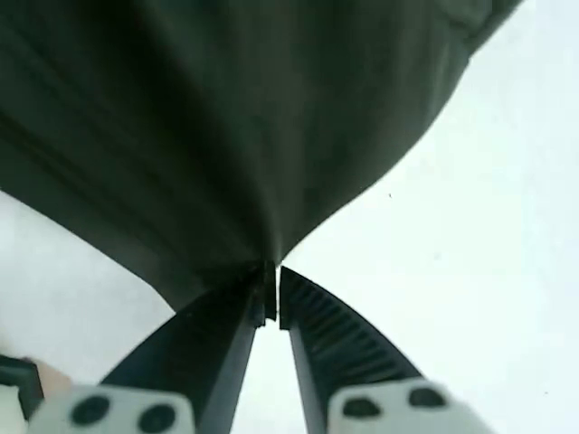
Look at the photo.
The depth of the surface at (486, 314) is 170 mm.
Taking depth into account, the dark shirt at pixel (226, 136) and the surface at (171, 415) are 78 mm apart.
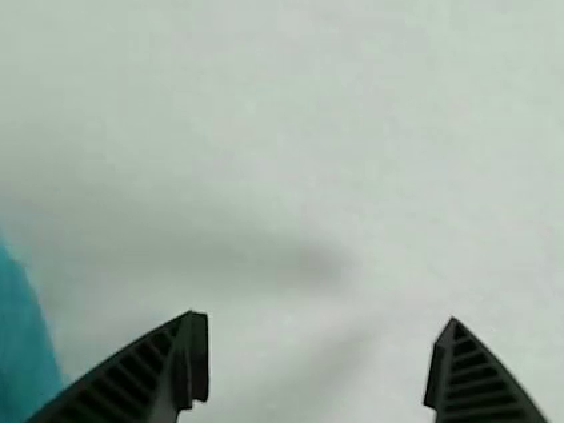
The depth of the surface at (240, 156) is 131 mm.
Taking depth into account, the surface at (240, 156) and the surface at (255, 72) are 18 mm apart.
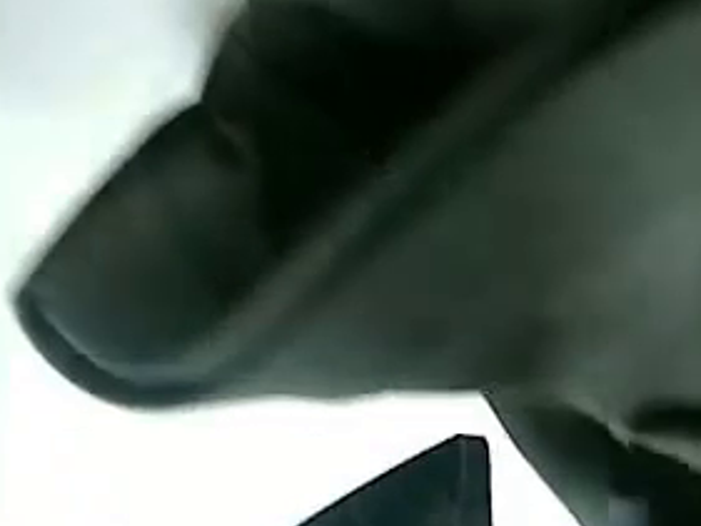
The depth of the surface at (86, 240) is 170 mm.
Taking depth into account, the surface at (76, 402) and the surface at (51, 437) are 10 mm apart.
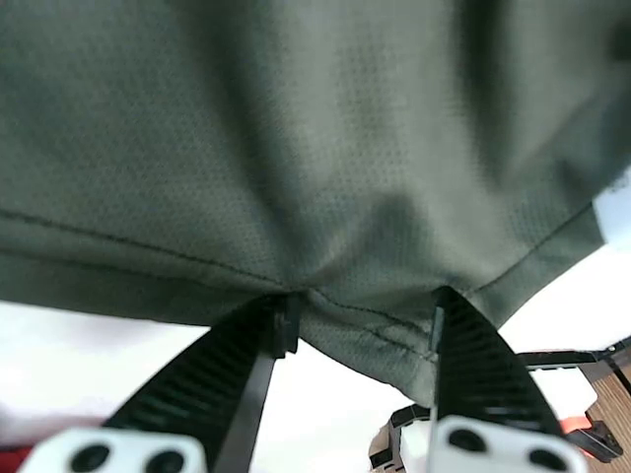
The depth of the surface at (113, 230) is 97 mm.
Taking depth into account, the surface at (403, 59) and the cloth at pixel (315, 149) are 24 mm apart.
